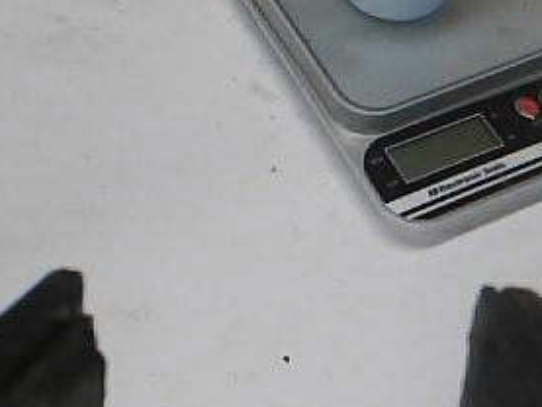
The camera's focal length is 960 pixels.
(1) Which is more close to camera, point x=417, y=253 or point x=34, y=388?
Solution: Point x=34, y=388
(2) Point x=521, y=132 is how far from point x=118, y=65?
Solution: 20.4 cm
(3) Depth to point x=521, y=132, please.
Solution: 45.0 cm
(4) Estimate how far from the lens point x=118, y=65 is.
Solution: 49.0 cm
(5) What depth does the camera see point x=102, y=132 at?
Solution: 46.6 cm
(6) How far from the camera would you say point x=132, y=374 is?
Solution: 40.0 cm
